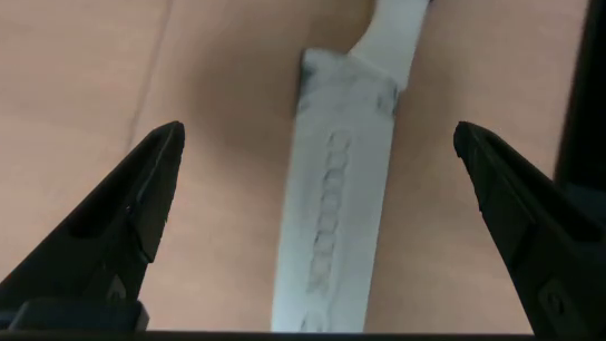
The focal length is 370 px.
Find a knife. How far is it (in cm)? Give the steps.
Pixel: (330, 230)
Opposite edges: (292, 143), (388, 162)
Apparent span = √((388 − 292)² + (162 − 143)²) = 98 px
Actual span ≈ 4.9 cm
Distance = focal length × actual span / apparent span = 370 × 4.9 / 98 = 18.5 cm
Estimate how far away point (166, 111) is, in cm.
19.8
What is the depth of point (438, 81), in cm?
20.2
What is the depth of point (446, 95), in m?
0.201
